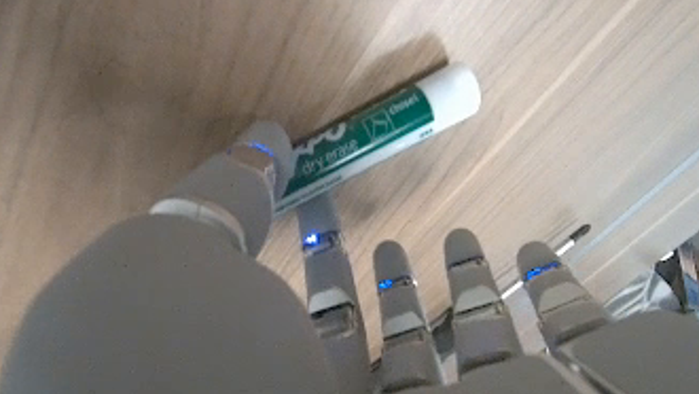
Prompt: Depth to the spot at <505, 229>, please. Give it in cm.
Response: roughly 31.6 centimeters

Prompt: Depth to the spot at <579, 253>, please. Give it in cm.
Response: roughly 43.4 centimeters

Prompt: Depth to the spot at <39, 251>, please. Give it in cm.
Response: roughly 13.9 centimeters

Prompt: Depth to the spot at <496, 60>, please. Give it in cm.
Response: roughly 19.7 centimeters

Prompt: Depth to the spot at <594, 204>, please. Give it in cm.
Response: roughly 36.6 centimeters

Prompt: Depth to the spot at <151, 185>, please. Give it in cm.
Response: roughly 14.6 centimeters

